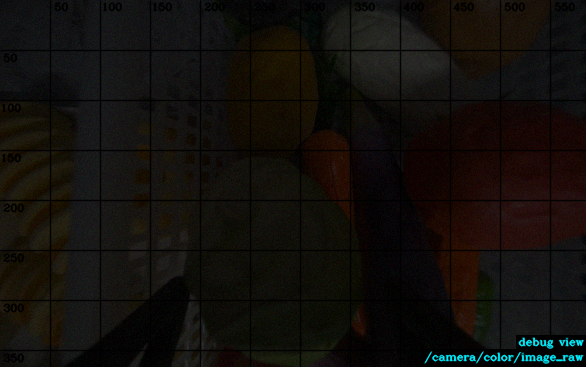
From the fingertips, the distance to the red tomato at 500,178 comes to 103 millimetres.
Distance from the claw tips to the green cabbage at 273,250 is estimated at 29 millimetres.
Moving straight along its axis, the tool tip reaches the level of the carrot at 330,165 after 66 millimetres.
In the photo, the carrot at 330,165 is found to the right of the gripper.
